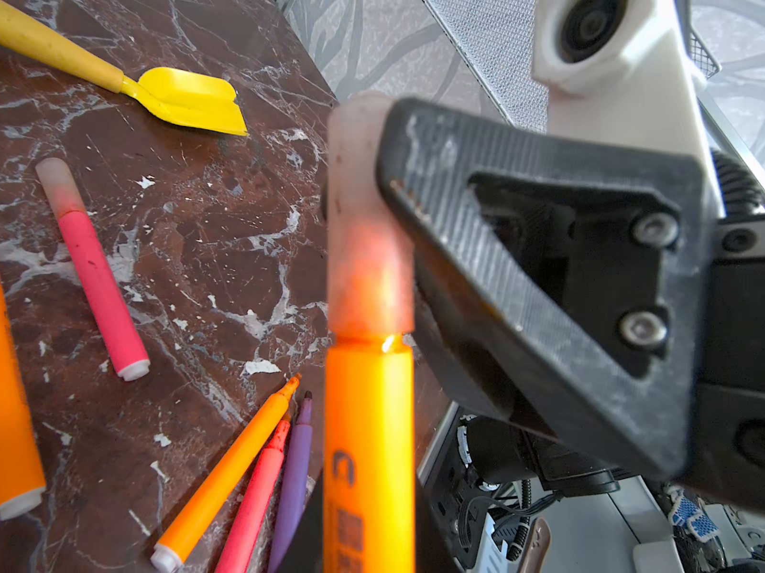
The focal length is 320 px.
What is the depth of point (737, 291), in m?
0.069
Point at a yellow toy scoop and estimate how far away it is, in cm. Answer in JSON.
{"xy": [187, 98], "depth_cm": 30.4}
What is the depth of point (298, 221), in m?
0.347
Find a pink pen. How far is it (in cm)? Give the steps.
Pixel: (95, 273)
Edge pixels: (50, 158), (137, 378)
Span in pixels = √((137 - 50)² + (378 - 158)²) = 237 px
True span ≈ 13.7 cm
Distance = focal length × true span / span in pixels = 320 × 13.7 / 237 = 18.5 cm
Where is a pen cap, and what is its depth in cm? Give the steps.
Pixel: (53, 174)
Edge pixels: (47, 158), (70, 211)
Span in pixels = √((70 - 47)² + (211 - 158)²) = 58 px
True span ≈ 3.6 cm
Distance = focal length × true span / span in pixels = 320 × 3.6 / 58 = 19.9 cm
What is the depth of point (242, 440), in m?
0.200
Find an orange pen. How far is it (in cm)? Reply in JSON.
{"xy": [9, 454], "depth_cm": 13.2}
